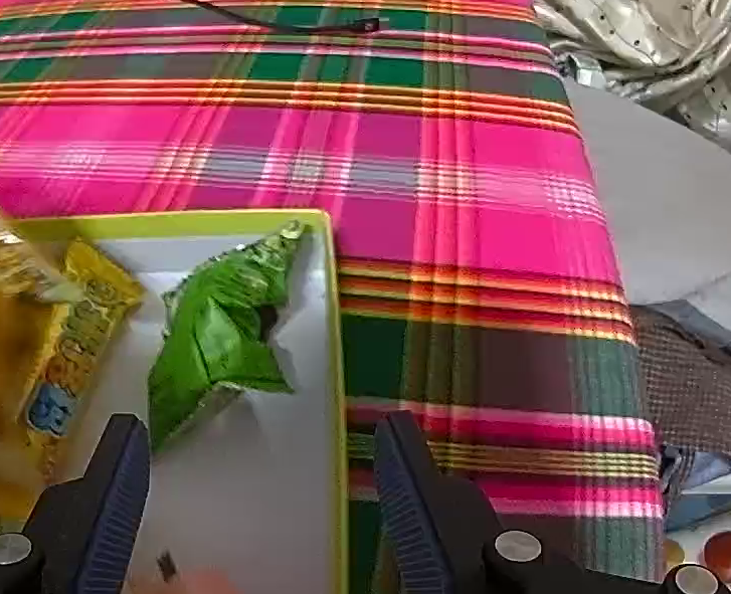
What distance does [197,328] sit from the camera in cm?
19.2

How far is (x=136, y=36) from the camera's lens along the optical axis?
0.399m

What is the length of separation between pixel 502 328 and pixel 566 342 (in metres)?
0.028

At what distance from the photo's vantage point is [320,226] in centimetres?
23.5

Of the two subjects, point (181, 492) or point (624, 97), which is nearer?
point (181, 492)

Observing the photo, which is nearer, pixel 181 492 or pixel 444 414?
pixel 181 492

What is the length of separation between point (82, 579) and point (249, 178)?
0.817 feet

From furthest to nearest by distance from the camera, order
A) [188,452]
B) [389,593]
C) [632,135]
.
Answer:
[632,135], [188,452], [389,593]

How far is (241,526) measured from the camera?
18.8 centimetres

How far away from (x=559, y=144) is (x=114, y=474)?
29.9cm

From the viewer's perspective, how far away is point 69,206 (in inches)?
11.10

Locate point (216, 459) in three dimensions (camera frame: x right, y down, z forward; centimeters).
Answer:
(-4.9, 5.6, 20.1)

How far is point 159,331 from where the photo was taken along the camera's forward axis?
23.1cm

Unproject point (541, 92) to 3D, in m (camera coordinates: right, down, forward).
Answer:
(0.113, -0.124, 0.359)

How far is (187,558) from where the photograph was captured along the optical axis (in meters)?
0.178

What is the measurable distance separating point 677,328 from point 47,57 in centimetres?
59.7

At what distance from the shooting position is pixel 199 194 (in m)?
0.290

